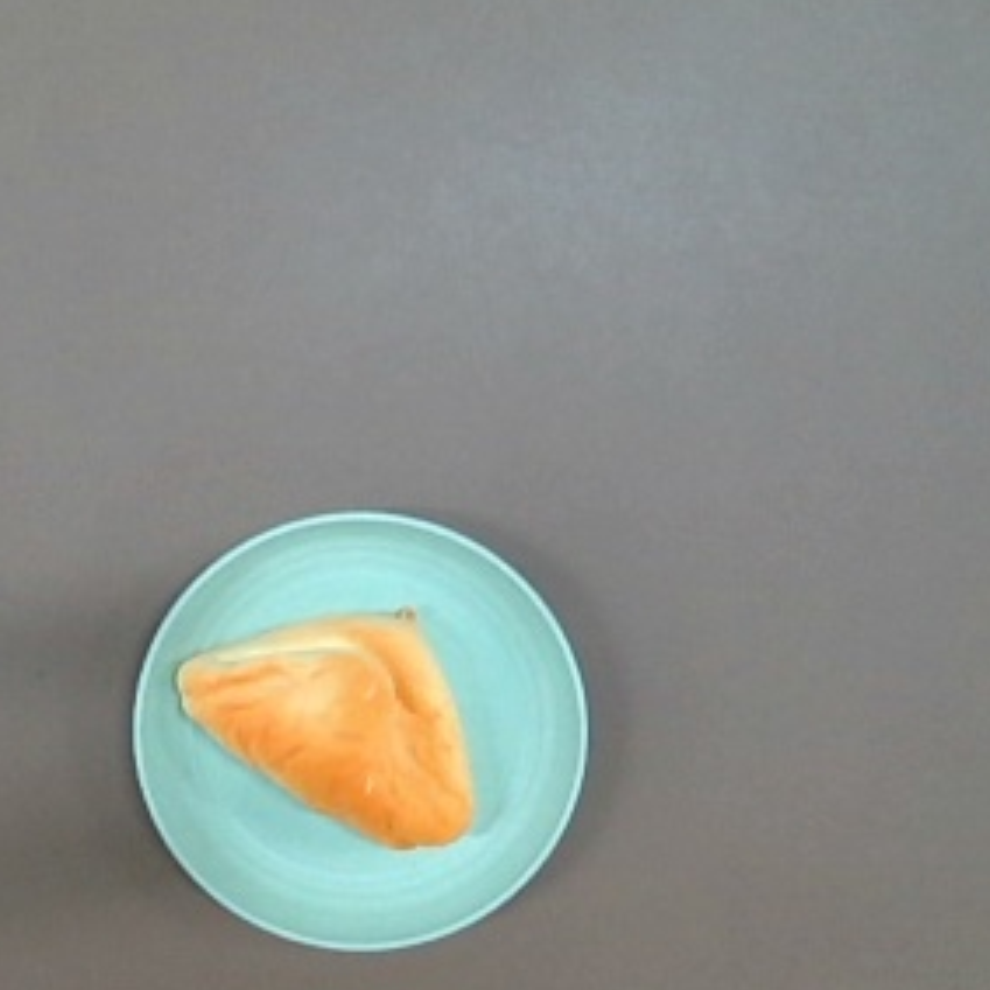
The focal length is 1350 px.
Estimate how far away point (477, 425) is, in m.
0.587
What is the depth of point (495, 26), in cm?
55.3
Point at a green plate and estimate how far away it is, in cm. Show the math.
Position in the image: (285, 869)
Edge pixels: (134, 731), (585, 731)
Apparent span = 585 − 134 = 451 px
True span ≈ 20.2 cm
Depth = focal length × true span / apparent span = 1350 × 20.2 / 451 = 60.5 cm
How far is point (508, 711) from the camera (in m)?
0.604
